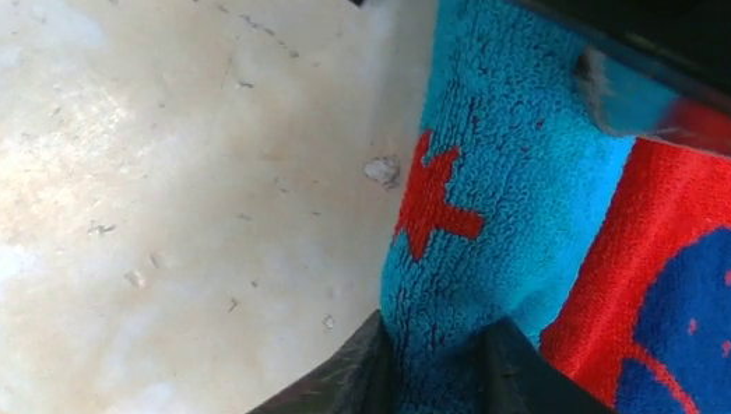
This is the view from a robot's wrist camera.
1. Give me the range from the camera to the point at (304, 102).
5.4 inches.
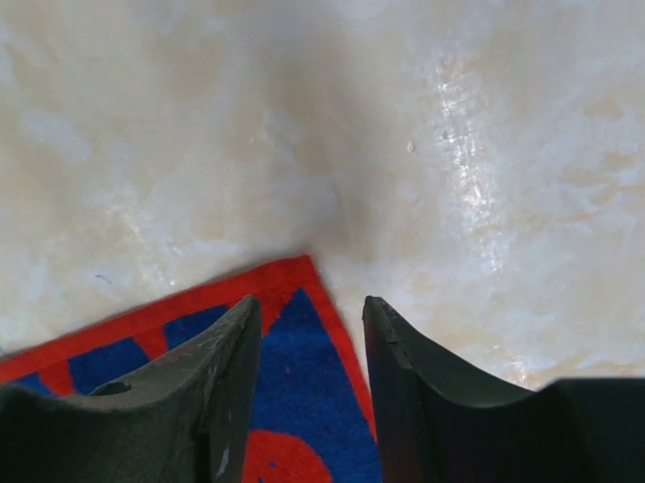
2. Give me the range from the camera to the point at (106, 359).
7.4 inches.
